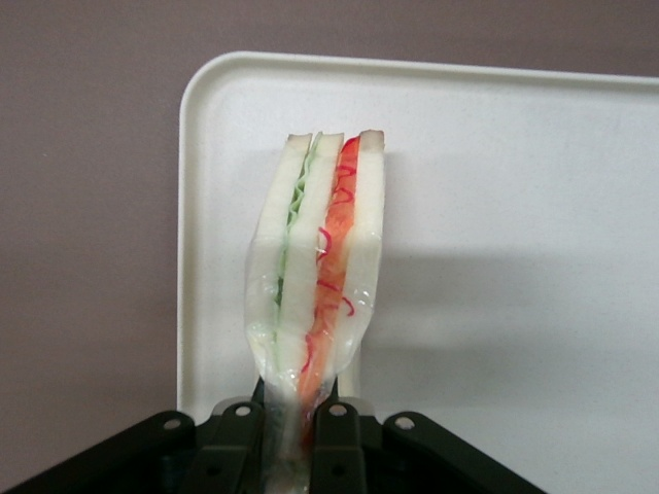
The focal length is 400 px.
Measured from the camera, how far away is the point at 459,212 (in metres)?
0.22

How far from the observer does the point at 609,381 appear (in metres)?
0.23

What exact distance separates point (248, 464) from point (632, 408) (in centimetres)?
24.5

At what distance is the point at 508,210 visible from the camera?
22.0cm

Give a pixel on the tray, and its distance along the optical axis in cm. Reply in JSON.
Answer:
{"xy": [515, 206], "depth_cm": 21.9}

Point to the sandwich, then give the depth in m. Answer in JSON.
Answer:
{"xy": [318, 268], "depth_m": 0.154}

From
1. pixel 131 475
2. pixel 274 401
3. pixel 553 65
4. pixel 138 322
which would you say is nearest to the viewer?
pixel 131 475

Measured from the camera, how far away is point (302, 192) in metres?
0.17

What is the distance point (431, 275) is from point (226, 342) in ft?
0.41

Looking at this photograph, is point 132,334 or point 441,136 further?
point 132,334

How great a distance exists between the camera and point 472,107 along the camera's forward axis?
0.697 ft

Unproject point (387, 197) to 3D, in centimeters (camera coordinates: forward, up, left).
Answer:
(22.0, 3.0, -3.0)

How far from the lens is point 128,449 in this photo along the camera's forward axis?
9.9cm

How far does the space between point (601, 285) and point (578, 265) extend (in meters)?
0.02

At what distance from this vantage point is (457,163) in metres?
0.22

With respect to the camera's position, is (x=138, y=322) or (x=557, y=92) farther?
(x=138, y=322)

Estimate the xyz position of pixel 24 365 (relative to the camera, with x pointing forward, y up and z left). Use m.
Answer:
(0.242, -0.069, 0.188)

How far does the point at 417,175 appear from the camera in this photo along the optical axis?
0.715 feet

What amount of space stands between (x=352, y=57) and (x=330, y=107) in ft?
0.10
